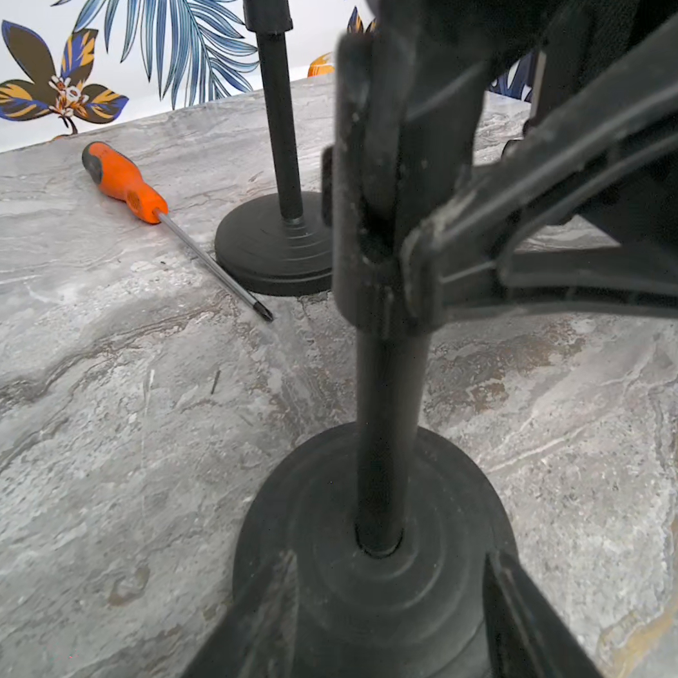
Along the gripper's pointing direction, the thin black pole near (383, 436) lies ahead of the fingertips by 0.9 inches.
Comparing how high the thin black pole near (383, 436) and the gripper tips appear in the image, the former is higher.
